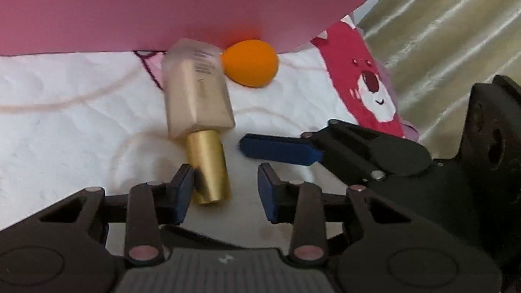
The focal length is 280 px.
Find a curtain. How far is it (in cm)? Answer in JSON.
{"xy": [448, 5], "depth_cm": 53.2}
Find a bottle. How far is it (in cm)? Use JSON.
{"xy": [197, 99], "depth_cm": 17.3}
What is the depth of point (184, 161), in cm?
17.8
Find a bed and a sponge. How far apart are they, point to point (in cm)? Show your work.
Bed: at (33, 129), depth ≈ 13.2 cm
Sponge: at (252, 63), depth ≈ 22.0 cm
Difference across the image ≈ 13.7 cm
Depth difference = 22.0 - 13.2 = 8.8 cm
Distance = √(difference across the image² + depth difference²) = √(13.7² + 8.8²) = 16.3 cm
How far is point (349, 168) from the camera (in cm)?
15.5
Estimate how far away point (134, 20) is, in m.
0.160
